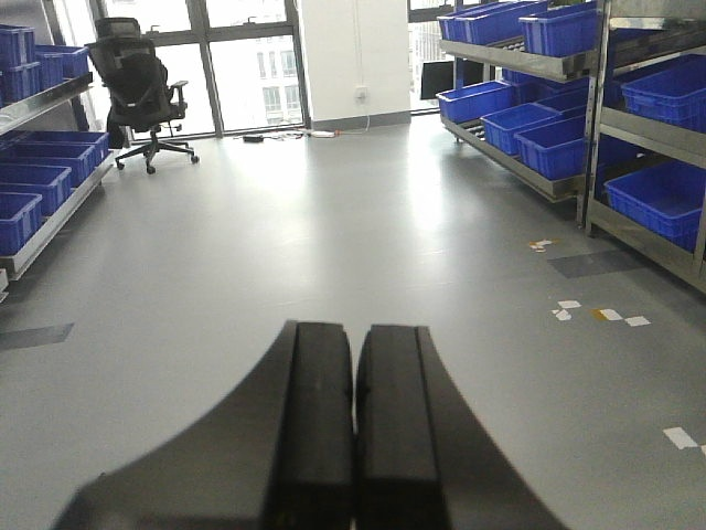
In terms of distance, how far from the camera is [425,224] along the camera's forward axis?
106.22 inches

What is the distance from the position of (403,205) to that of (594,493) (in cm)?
190.0

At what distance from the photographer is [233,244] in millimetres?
2658

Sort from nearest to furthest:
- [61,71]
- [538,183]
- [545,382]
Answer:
[545,382] < [538,183] < [61,71]

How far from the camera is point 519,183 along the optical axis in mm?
3116

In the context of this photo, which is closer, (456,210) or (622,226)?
(622,226)

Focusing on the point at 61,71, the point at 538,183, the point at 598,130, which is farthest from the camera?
the point at 61,71

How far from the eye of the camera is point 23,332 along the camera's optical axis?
6.760 feet

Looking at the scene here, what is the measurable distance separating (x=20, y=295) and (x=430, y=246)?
5.839ft

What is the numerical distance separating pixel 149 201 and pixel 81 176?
43.2cm

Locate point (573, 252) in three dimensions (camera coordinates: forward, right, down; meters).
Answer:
(2.282, 0.958, 0.049)

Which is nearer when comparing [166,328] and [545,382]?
[545,382]

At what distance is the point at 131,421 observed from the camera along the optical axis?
156.0 cm

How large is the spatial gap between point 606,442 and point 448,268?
3.267 feet

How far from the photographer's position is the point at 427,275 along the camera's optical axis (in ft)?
7.260

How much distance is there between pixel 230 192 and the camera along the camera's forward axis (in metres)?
3.433

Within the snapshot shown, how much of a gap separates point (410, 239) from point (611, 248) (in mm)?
837

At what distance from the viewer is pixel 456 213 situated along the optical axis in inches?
109.74

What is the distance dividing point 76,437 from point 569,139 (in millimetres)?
2486

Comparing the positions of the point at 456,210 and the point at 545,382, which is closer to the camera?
the point at 545,382

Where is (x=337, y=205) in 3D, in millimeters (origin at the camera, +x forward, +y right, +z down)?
(3047, -24, -193)

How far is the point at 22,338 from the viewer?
6.651 ft

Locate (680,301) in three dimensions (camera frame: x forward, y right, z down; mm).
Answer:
(1880, 1149, 209)
